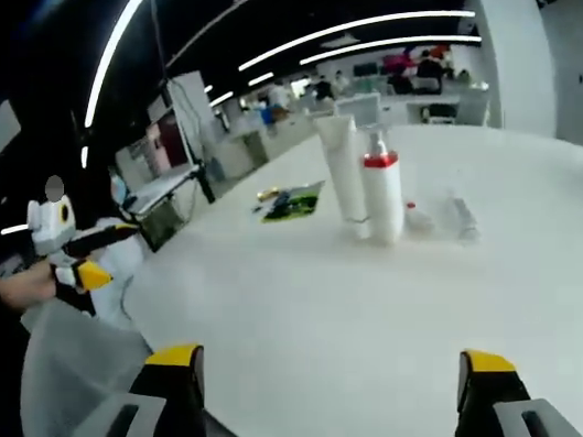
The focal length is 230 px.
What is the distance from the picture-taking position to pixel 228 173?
3935 mm

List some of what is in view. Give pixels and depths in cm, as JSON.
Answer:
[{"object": "tall white tube", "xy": [342, 171], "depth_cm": 29.7}, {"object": "round white table", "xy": [398, 332], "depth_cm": 19.3}, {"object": "green packet", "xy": [293, 200], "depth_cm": 53.6}, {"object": "red collar", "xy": [380, 161], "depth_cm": 25.3}]

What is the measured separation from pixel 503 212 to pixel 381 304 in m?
0.27

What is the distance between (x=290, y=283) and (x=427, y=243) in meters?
0.20

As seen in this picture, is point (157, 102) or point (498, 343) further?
point (157, 102)

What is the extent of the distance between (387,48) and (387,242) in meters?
5.19

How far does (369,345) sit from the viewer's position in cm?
19.4

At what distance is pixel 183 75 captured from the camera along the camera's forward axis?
12.753 ft

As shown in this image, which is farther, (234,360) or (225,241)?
(225,241)

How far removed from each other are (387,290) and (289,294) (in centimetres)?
12.6

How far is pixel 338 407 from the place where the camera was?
0.491ft

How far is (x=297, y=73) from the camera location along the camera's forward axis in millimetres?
4521

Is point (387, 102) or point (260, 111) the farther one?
point (260, 111)

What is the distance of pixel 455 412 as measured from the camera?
10.1 cm

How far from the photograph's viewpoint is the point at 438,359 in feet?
0.49

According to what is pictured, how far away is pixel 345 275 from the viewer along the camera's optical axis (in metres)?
0.29

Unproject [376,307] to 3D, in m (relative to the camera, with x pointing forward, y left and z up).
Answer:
(0.230, -0.092, -0.097)

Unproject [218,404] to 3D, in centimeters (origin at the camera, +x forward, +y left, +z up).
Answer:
(18.2, 8.7, -19.3)
